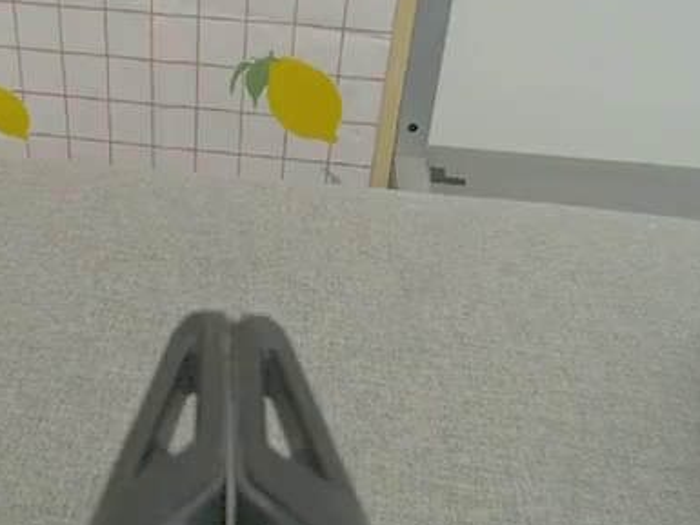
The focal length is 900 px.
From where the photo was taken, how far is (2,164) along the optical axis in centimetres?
43.9

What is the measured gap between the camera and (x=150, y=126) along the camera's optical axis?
3.208 ft

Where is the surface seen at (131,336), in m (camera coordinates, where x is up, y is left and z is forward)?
(-0.028, 0.081, 0.328)

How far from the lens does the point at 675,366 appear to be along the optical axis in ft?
1.198

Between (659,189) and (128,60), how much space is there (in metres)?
0.667

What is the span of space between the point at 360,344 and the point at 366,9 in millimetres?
629

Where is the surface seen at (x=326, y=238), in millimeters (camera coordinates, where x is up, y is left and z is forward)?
(10, 11, 408)

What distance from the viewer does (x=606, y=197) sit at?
3.899 feet

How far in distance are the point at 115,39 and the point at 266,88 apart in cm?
16.8

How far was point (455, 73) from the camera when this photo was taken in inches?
43.14

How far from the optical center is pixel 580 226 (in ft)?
1.485

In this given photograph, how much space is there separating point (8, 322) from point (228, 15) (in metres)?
0.644

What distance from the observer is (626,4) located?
105.3cm

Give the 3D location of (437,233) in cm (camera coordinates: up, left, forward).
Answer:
(1.3, -3.9, 42.8)

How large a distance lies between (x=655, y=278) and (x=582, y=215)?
0.174ft

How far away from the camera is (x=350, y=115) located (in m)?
0.966

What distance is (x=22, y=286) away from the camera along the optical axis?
13.67 inches

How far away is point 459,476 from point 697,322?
0.154 meters
